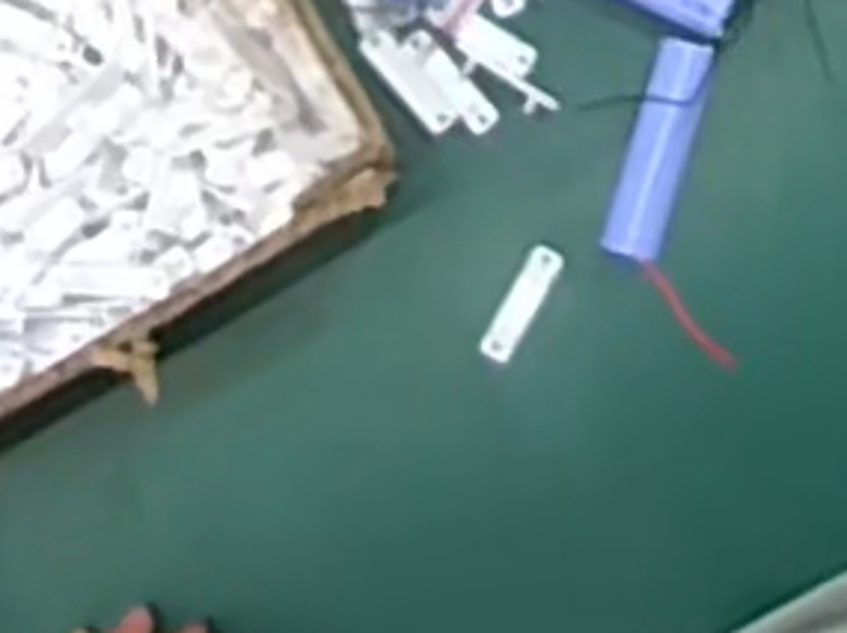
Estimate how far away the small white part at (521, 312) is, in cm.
54.2
